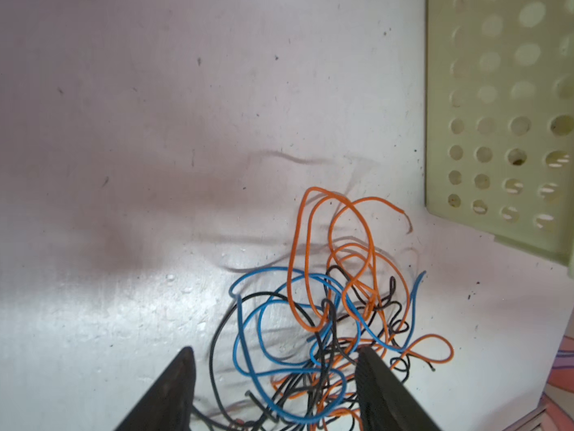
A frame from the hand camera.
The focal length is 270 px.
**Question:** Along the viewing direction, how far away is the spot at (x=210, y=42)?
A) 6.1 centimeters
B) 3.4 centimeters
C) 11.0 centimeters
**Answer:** C

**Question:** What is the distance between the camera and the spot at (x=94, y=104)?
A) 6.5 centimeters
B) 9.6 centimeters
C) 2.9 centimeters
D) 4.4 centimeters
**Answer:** B

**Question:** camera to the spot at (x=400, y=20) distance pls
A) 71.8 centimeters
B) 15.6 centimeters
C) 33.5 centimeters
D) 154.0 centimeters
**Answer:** B

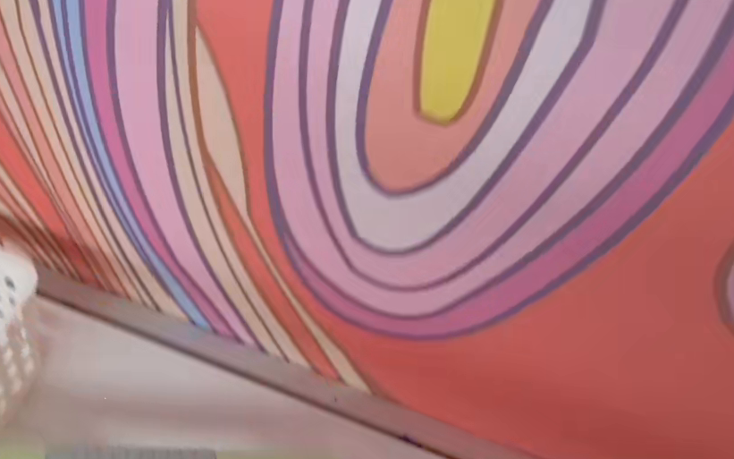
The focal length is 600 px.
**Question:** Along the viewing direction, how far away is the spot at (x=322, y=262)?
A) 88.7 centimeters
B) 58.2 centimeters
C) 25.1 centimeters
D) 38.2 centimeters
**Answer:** D

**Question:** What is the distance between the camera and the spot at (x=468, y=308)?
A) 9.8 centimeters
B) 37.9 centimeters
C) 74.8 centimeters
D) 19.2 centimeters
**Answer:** B

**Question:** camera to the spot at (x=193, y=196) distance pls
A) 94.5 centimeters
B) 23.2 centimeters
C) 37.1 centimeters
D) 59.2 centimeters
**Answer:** C

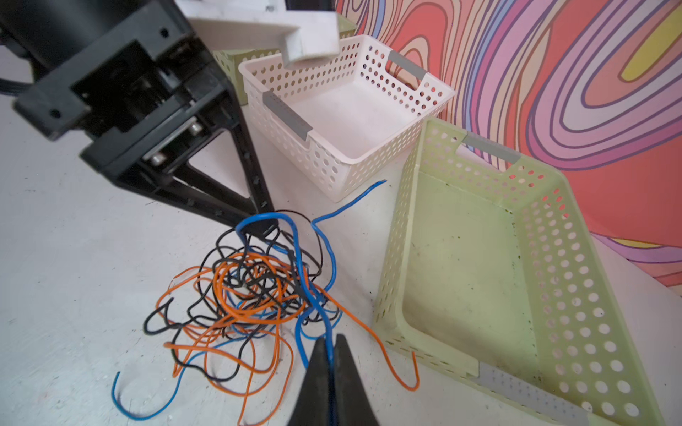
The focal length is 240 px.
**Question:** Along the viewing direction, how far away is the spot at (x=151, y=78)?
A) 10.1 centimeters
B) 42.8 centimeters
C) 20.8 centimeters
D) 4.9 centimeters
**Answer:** A

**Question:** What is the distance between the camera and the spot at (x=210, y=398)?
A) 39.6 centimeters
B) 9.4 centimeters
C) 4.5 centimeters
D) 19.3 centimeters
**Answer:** D

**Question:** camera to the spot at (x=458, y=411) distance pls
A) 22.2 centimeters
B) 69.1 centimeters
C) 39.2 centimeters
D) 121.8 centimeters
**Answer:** A

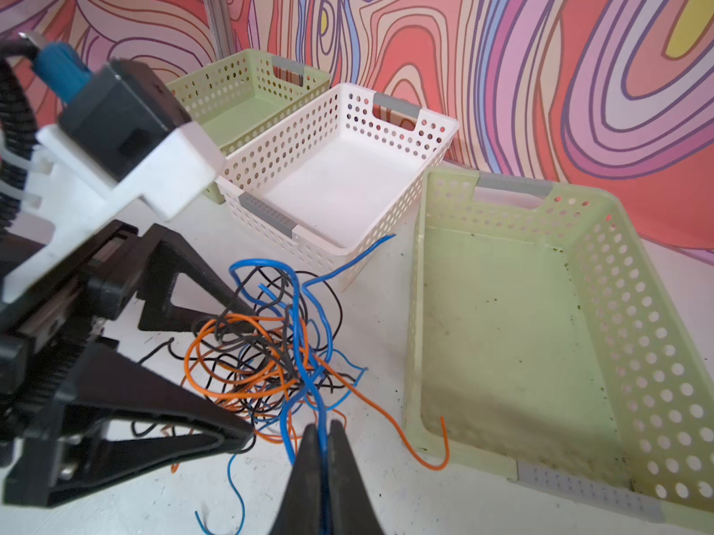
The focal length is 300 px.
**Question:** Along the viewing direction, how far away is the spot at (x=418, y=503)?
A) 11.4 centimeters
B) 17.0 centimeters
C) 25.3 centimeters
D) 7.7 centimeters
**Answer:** C

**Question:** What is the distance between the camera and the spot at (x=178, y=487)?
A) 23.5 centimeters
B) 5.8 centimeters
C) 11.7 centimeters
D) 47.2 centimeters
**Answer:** A

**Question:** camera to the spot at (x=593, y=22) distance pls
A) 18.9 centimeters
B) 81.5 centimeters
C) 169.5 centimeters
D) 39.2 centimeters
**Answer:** D

